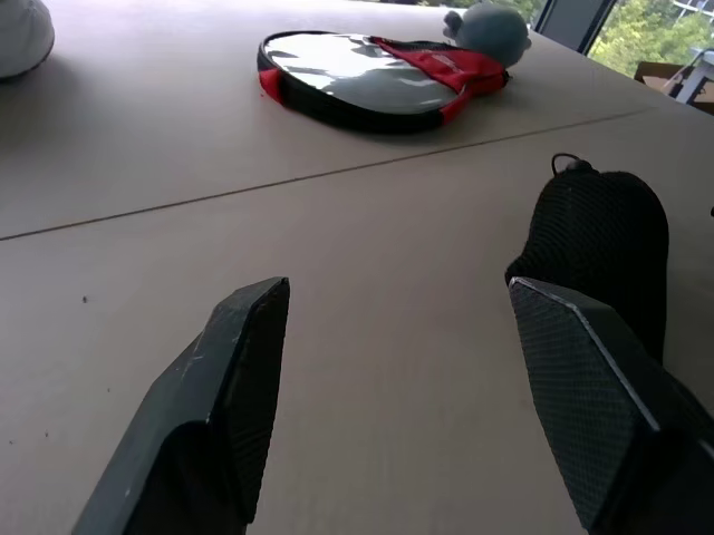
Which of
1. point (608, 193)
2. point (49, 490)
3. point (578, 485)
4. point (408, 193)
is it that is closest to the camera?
point (578, 485)

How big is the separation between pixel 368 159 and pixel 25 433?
24.5 cm

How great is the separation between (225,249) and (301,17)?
0.417 m

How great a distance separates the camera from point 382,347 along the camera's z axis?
184 mm

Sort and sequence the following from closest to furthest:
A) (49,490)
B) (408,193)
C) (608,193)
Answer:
(49,490), (608,193), (408,193)

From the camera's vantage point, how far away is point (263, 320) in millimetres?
79

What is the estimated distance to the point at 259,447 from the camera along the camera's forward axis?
2.86 inches

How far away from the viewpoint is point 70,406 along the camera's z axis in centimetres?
14.2

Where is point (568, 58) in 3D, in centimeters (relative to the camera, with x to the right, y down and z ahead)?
(32.0, -32.0, 65.8)

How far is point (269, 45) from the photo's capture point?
0.387 metres

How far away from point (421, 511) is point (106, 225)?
185mm

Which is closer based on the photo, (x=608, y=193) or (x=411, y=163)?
(x=608, y=193)

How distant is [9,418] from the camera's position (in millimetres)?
136

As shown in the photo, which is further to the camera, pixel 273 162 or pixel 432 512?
pixel 273 162

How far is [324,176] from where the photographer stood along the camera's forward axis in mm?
282

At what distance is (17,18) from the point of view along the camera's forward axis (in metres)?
0.249

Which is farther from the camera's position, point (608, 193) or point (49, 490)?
point (608, 193)

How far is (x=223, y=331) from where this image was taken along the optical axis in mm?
72

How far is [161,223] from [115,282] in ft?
0.146

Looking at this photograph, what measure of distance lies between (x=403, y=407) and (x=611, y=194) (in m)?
0.150

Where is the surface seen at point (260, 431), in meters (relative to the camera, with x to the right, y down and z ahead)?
(-0.016, 0.027, 0.073)

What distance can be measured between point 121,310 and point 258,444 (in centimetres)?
12.9

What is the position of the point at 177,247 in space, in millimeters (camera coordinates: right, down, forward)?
(-85, -10, 208)
